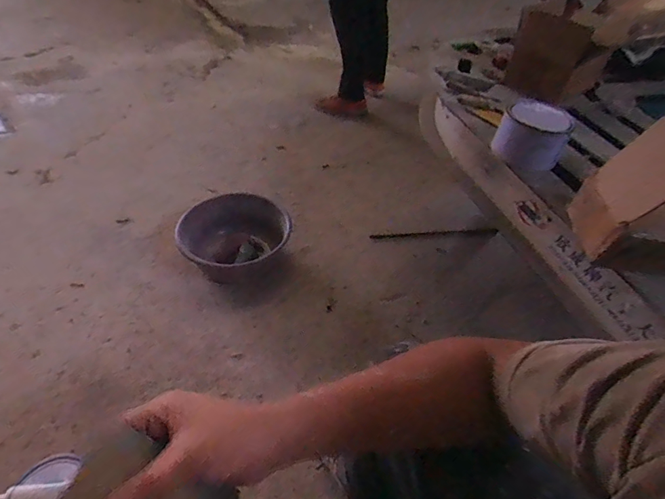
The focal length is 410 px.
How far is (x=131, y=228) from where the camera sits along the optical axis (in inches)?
58.76

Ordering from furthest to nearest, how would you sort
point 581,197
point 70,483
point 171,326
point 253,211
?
point 253,211, point 171,326, point 70,483, point 581,197

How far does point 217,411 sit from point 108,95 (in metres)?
2.40

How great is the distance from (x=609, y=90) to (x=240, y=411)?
1514 millimetres

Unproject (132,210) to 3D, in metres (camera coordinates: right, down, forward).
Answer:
(-0.749, -0.146, 1.548)

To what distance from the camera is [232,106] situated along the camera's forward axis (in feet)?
6.93

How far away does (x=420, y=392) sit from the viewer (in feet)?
1.57

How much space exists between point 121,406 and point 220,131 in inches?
52.35

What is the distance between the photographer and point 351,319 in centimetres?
126.0

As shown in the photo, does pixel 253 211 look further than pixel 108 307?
Yes

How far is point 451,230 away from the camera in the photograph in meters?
1.65

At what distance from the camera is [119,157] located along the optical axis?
1.75 metres

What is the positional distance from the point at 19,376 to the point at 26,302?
0.27 metres

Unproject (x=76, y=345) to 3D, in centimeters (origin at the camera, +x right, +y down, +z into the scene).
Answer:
(-69.5, 26.0, 112.1)

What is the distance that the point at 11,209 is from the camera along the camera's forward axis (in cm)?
148.5

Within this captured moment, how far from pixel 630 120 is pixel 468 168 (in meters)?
0.41

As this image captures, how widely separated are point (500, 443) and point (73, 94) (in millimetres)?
2612

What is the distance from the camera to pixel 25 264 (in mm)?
1319

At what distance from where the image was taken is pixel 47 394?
1025mm

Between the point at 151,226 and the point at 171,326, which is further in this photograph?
the point at 151,226

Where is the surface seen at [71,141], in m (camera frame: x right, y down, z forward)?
(-1.161, -0.481, 1.840)

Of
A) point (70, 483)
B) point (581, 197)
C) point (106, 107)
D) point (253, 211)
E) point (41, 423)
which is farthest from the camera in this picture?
point (106, 107)

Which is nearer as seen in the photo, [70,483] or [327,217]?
[70,483]
